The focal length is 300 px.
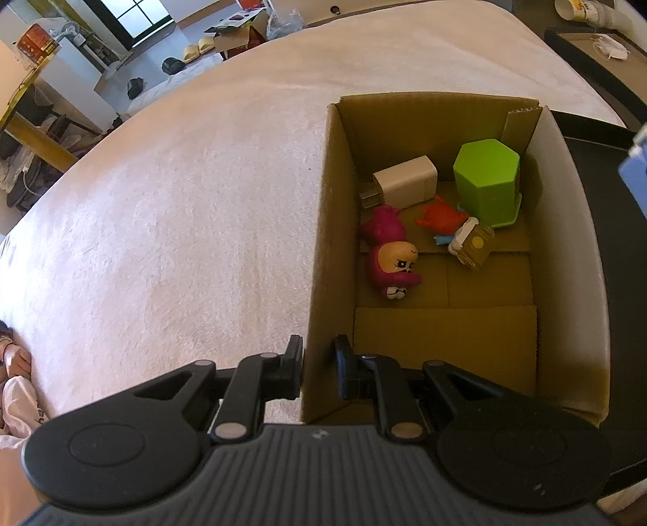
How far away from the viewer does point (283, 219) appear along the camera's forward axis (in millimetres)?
264

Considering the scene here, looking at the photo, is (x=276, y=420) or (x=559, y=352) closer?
(x=559, y=352)

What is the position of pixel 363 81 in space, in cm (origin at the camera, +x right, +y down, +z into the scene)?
(5.2, -22.1, 29.8)

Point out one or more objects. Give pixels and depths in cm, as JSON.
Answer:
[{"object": "small yellow toy", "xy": [473, 245], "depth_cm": 18.0}, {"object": "white charger", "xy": [407, 182], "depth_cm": 19.7}, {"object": "green hexagonal block", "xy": [485, 178], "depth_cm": 16.3}, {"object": "white mattress", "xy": [182, 202], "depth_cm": 31.2}, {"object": "open cardboard box", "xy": [324, 259], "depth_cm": 14.0}, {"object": "red toy", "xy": [441, 217], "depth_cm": 18.7}]

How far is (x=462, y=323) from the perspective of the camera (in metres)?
0.18

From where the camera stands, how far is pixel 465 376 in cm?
7.8

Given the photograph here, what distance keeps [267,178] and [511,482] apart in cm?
29.5

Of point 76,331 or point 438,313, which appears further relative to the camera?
point 76,331

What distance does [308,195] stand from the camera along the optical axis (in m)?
0.27

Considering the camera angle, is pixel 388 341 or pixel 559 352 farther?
pixel 388 341

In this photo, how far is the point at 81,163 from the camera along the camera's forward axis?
0.46 meters

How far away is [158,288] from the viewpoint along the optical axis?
0.918 ft

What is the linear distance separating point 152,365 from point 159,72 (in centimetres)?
191.0

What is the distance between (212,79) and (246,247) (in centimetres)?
32.6

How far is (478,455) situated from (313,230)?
0.724 feet

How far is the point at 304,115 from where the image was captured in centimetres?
30.3

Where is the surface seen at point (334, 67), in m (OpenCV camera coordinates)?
(0.019, -0.258, 0.318)

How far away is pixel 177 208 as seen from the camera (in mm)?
312
